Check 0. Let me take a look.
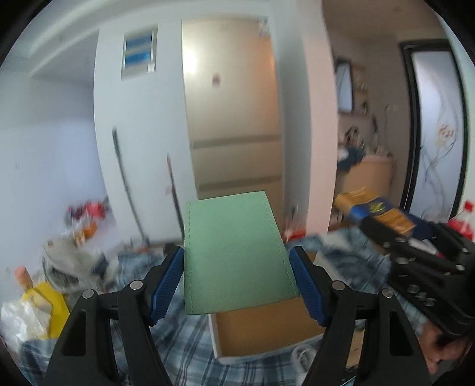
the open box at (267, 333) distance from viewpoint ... 0.25 m
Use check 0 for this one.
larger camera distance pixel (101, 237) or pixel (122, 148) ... Pixel (101, 237)
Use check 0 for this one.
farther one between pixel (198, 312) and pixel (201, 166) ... Pixel (201, 166)
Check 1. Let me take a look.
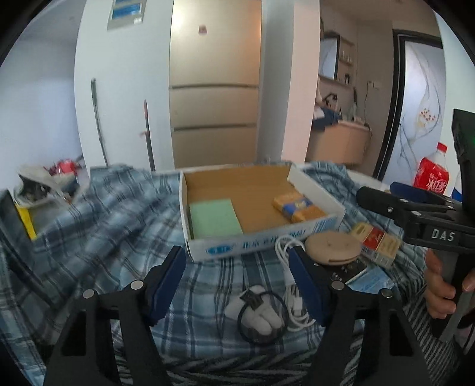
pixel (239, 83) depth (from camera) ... 0.90 m
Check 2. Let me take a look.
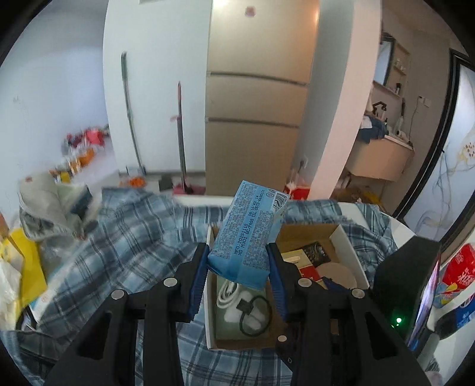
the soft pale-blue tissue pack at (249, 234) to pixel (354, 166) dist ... 1.48 m
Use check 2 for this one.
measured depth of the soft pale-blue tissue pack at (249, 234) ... 0.12 m
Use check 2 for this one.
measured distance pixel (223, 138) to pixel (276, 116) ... 0.31 m
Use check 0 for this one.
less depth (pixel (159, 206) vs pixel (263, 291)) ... Pixel (263, 291)
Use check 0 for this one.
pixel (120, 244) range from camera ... 1.73 m
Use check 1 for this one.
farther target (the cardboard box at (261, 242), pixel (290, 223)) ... Pixel (290, 223)
